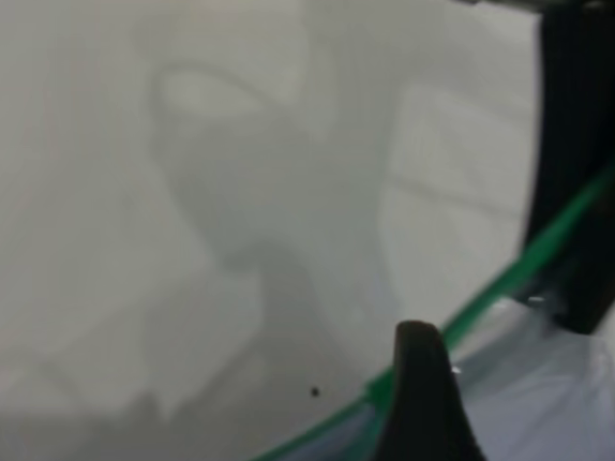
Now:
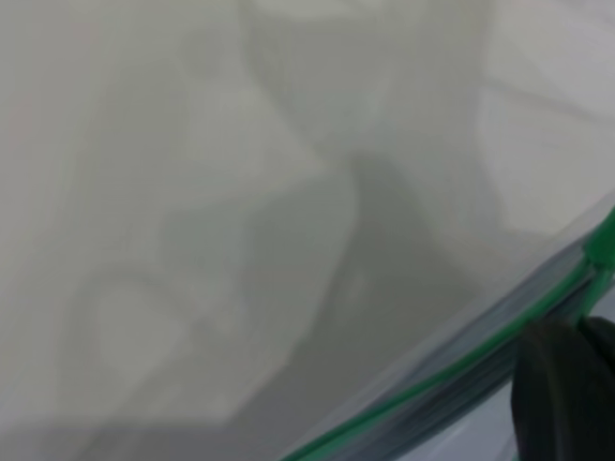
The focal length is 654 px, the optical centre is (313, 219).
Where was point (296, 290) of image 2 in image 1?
[186, 287]
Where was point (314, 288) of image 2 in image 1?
[204, 287]
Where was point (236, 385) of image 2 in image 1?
[120, 374]
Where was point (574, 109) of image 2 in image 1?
[461, 135]
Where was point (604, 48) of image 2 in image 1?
[493, 81]
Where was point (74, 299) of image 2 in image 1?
out of view
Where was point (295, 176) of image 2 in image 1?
[194, 180]
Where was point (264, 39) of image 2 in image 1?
[174, 48]
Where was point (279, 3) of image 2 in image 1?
[192, 15]
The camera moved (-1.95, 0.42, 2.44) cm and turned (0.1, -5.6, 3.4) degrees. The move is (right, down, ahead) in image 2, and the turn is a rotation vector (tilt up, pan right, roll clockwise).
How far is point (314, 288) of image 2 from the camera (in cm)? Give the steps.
Match in image 1: (204, 287)
Lens distortion: small
Without the rotation = (204, 287) rotated by (-0.1, 5.6, -3.4) degrees = (273, 292)
Disparity in x = 273 − 314 = -41 px
Pixels from centre = 273 − 313 = -40 px
Depth = (focal length × move right − pixels from centre × move ahead) / disparity = (654 × (-1.95) − (-40) × 2.44) / (-41) = (-1275.3 − (-97.6)) / (-41) = -1177.7 / (-41) = 28.7 cm
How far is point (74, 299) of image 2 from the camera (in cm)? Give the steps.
Match in image 1: out of view, so can't triangulate
Depth by eye ≈ 26.3 cm
